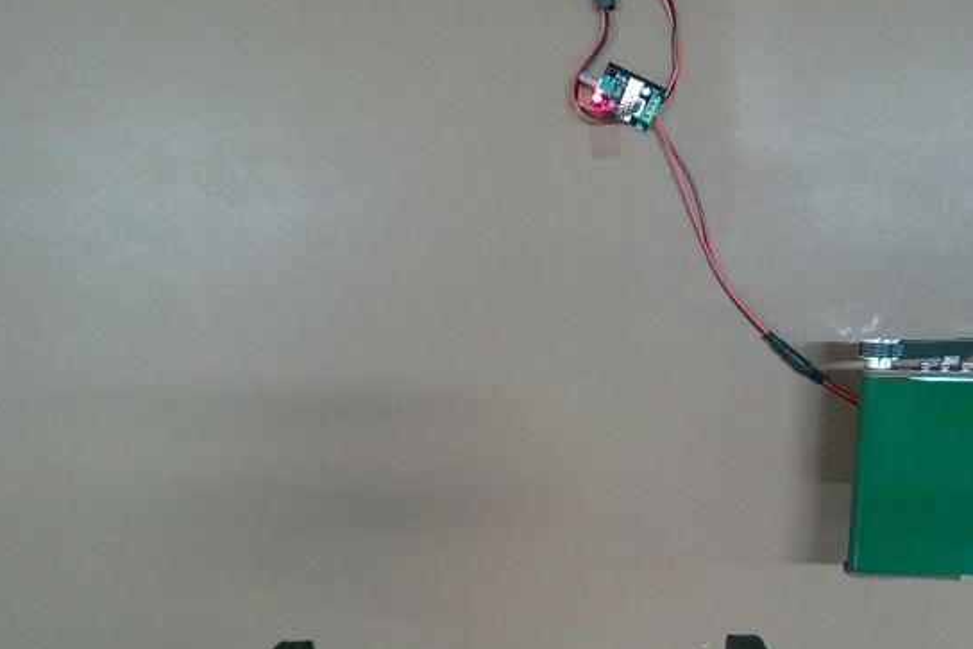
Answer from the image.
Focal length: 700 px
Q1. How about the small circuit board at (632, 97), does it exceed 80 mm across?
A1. no

